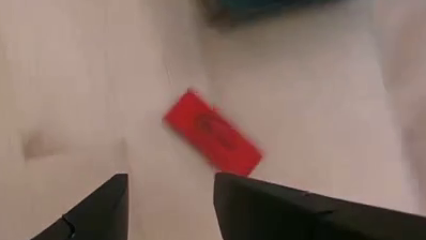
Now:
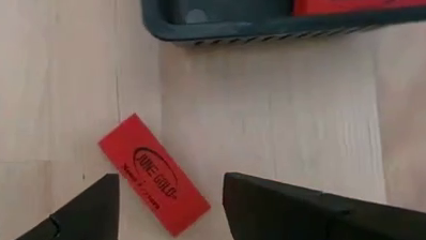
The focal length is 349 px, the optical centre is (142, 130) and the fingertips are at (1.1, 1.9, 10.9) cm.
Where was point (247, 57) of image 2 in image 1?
[266, 28]
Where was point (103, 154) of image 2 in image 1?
[169, 126]
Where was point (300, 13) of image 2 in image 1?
out of view
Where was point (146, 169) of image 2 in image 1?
[207, 132]
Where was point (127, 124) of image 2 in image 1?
[186, 97]
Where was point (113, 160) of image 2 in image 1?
[179, 129]
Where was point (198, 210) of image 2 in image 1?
[255, 159]
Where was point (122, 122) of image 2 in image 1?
[181, 96]
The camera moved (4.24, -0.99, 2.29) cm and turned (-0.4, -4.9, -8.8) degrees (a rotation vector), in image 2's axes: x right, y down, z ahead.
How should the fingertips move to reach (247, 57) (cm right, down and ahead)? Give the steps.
Same point in image 1: (266, 28)
Lens distortion: small
Corrected for the turn = (266, 28) rotated by (0.4, 4.9, 8.8) degrees = (316, 45)
Parallax in x = 316 − 247 = 69 px
Pixels from centre = 316 − 142 = 174 px
Depth = (focal length × move right − pixels from centre × move ahead) ÷ parallax = (349 × 4.24 − 174 × 2.29) ÷ 69 = (1479.76 − 398.46) ÷ 69 = 1081.3 ÷ 69 = 15.7 cm
Right of the camera = (x − centre x) × depth ÷ focal length = (247 − 142) × 15.7 ÷ 349 = 4.7 cm
Down from the camera = (y − centre y) × depth ÷ focal length = (57 − 130) × 15.7 ÷ 349 = -3.3 cm
From the fingertips = (right, down, depth) − fingertips = (4.7, -3.3, 15.7) − (1.1, 1.9, 10.9) = (3.6, -5.2, 4.8) cm
Between the fingers? no
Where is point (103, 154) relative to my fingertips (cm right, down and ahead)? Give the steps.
Same point in image 1: (169, 126)
Lens distortion: small
Corrected for the turn = (169, 126) rotated by (0.4, 4.9, 8.8) degrees = (200, 130)
Parallax in x = 200 − 103 = 97 px
Pixels from centre = 200 − 142 = 58 px
Depth = (focal length × move right − pixels from centre × move ahead) ÷ parallax = (349 × 4.24 − 58 × 2.29) ÷ 97 = (1479.76 − 132.82) ÷ 97 = 1346.94 ÷ 97 = 13.9 cm
Right of the camera = (x − centre x) × depth ÷ focal length = (103 − 142) × 13.9 ÷ 349 = -1.6 cm
Down from the camera = (y − centre y) × depth ÷ focal length = (154 − 130) × 13.9 ÷ 349 = 1.0 cm
From the fingertips = (right, down, depth) − fingertips = (-1.6, 1.0, 13.9) − (1.1, 1.9, 10.9) = (-2.7, -0.9, 3.0) cm
Between the fingers? no
